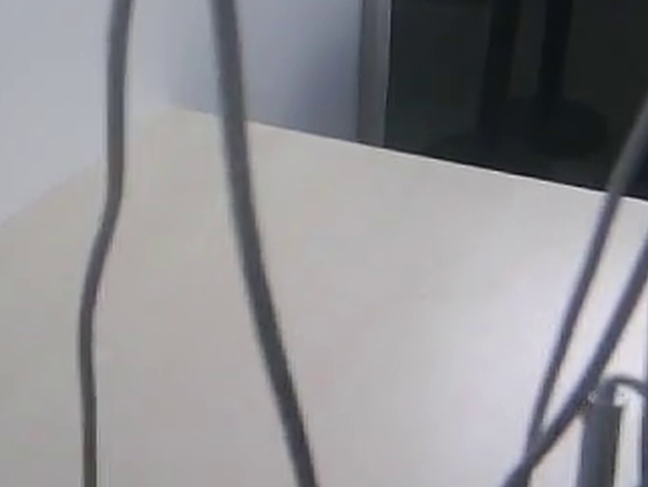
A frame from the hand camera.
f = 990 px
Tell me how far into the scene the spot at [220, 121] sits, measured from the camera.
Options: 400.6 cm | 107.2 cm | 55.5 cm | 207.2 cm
107.2 cm
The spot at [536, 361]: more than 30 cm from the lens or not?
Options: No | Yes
Yes
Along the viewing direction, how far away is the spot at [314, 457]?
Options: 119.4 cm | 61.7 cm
61.7 cm
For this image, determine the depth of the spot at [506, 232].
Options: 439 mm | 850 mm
850 mm
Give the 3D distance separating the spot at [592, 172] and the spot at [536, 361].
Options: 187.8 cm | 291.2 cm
187.8 cm
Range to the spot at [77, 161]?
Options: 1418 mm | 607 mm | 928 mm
928 mm
